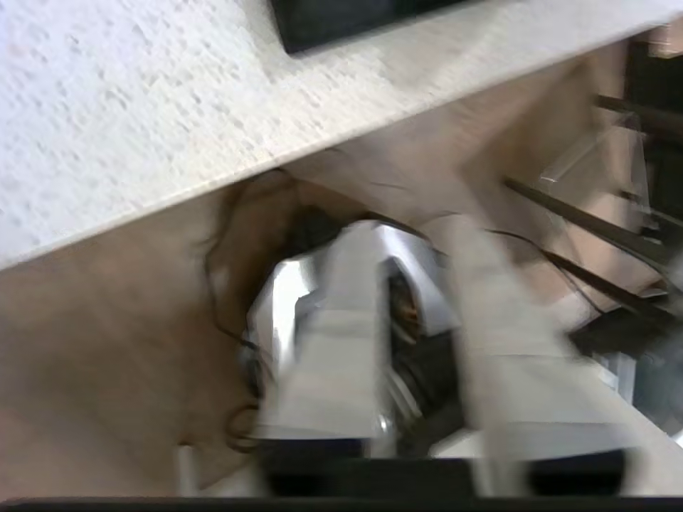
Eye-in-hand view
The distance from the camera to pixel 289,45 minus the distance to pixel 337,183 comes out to -948 mm.
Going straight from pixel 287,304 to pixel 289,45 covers 856 mm.
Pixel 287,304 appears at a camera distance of 1039 mm.
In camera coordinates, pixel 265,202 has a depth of 1105 mm.
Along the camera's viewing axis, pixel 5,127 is 194 mm out.
